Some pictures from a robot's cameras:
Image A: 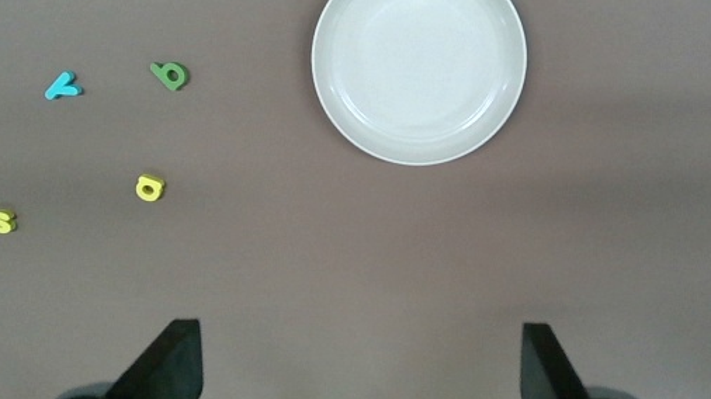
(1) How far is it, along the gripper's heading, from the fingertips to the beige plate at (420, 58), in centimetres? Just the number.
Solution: 37.0
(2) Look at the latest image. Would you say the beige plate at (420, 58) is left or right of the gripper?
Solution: right
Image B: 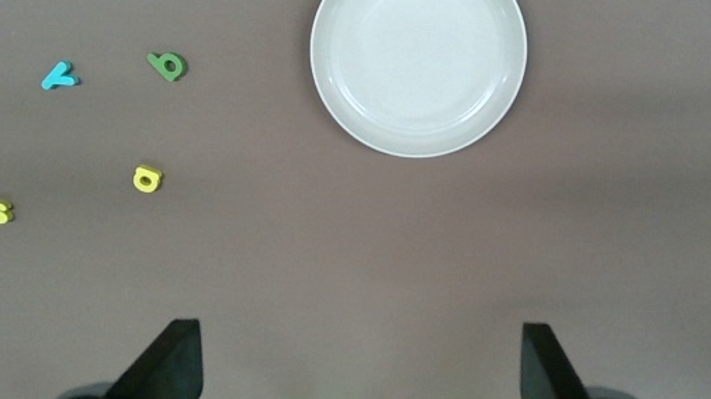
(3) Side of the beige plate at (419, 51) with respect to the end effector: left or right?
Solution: right
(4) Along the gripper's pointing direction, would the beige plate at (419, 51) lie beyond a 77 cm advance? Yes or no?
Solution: No.
